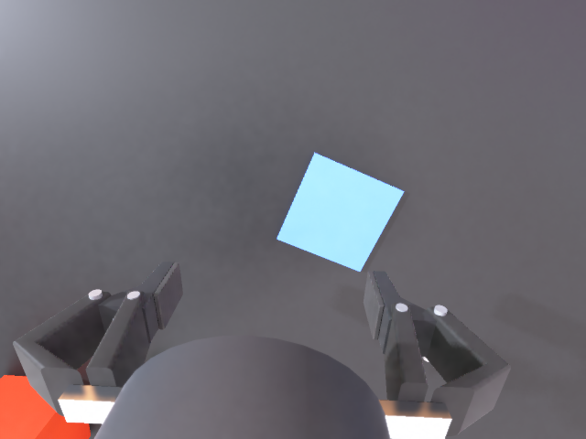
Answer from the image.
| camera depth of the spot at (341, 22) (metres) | 0.167 |
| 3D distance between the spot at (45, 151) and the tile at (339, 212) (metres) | 0.173 |
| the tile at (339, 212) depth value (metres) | 0.198 |
